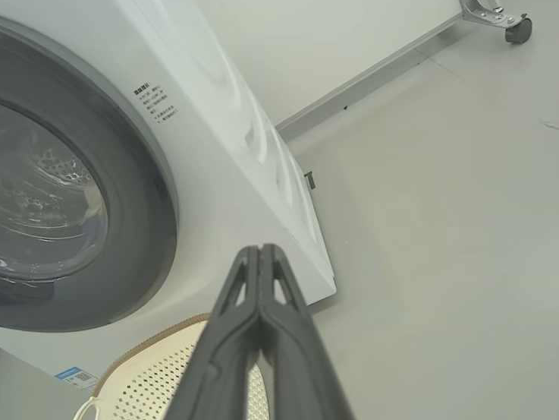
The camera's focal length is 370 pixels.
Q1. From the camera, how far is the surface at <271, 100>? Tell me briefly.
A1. Along the camera's viewing axis, the surface at <271, 100> is 1.114 m out.

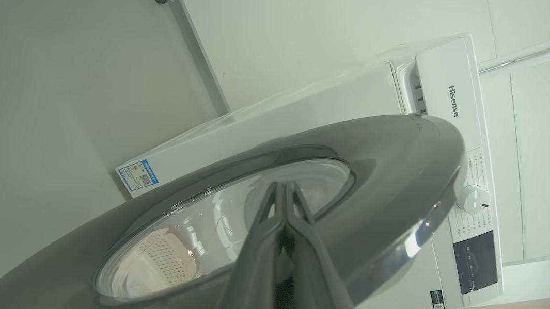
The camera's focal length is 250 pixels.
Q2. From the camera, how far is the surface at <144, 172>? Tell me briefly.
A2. Along the camera's viewing axis, the surface at <144, 172> is 0.606 m out.

